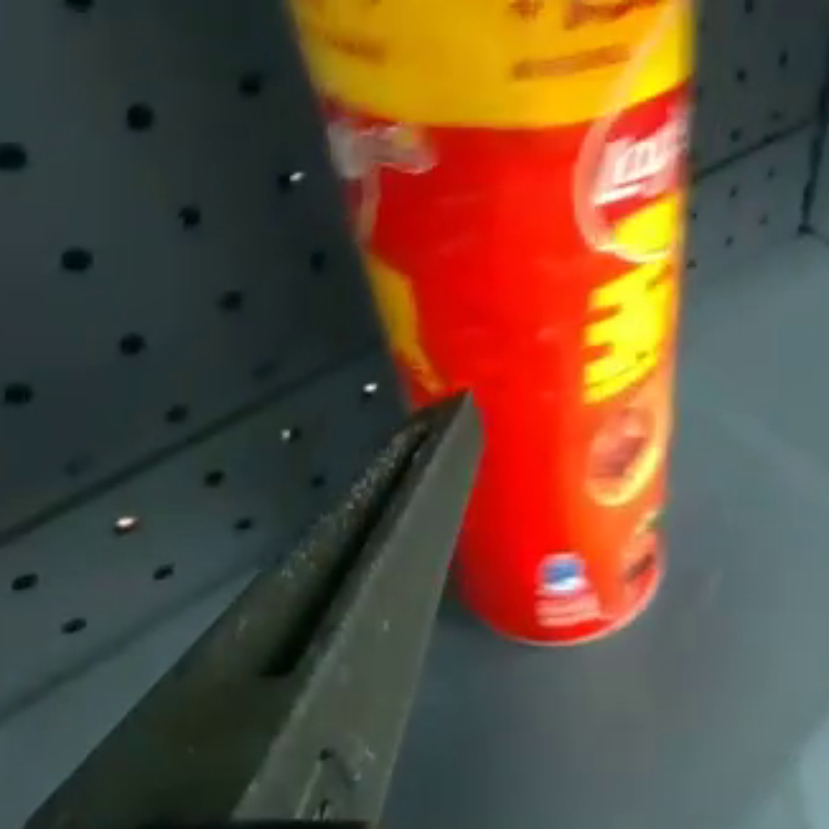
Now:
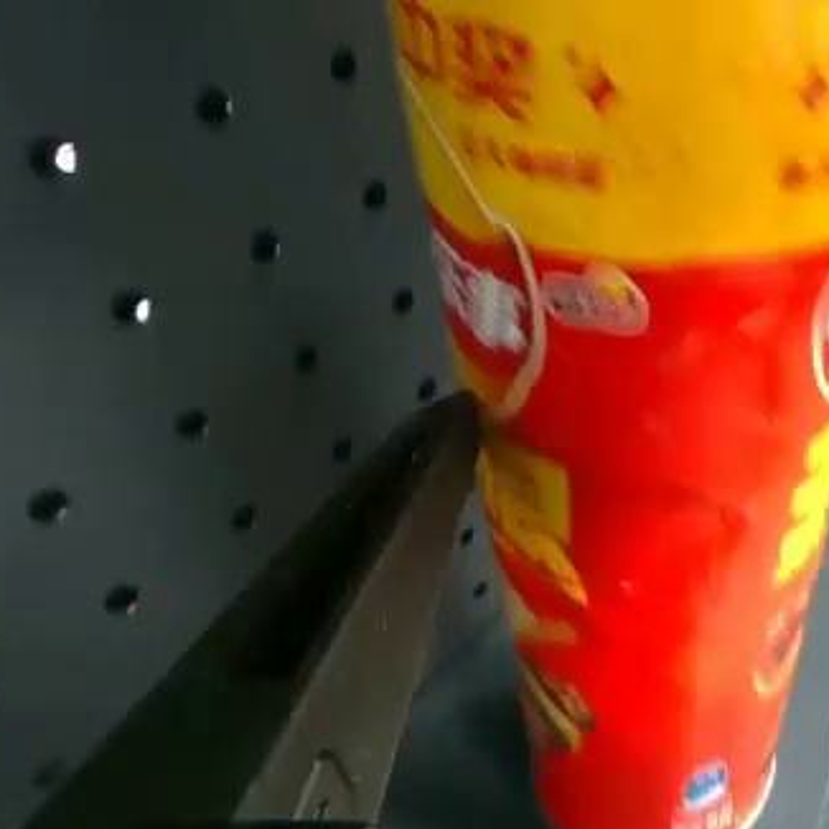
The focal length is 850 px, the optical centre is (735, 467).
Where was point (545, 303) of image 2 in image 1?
[378, 142]
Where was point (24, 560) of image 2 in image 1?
[57, 298]
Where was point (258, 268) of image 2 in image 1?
[245, 100]
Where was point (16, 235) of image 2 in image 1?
[51, 49]
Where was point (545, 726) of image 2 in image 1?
hidden
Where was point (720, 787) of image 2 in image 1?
[578, 579]
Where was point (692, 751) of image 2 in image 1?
[539, 540]
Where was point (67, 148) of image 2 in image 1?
out of view
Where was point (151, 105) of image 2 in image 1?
out of view
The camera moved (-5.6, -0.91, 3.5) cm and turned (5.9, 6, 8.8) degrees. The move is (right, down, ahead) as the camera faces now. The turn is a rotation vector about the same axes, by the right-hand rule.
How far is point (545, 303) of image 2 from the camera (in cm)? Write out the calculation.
In image 1: (378, 142)
Lens distortion: small
With the camera's turn undone = (378, 142) rotated by (-5.9, -6, -8.8) degrees = (240, 290)
Disparity in x = 240 - 545 = -305 px
Pixels from centre = 240 - 735 = -495 px
Depth = (focal length · move right - pixels from centre · move ahead) / disparity = (850 · (-5.6) - (-495) · 3.5) / (-305) = (-4760 - (-1732.5)) / (-305) = -3027.5 / (-305) = 9.9 cm
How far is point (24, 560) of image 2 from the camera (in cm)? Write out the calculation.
In image 1: (57, 298)
Lens distortion: small
With the camera's turn undone = (57, 298) rotated by (-5.9, -6, -8.8) degrees = (-108, 497)
Disparity in x = -108 - 24 = -132 px
Pixels from centre = -108 - 735 = -843 px
Depth = (focal length · move right - pixels from centre · move ahead) / disparity = (850 · (-5.6) - (-843) · 3.5) / (-132) = (-4760 - (-2950.5)) / (-132) = -1809.5 / (-132) = 13.7 cm
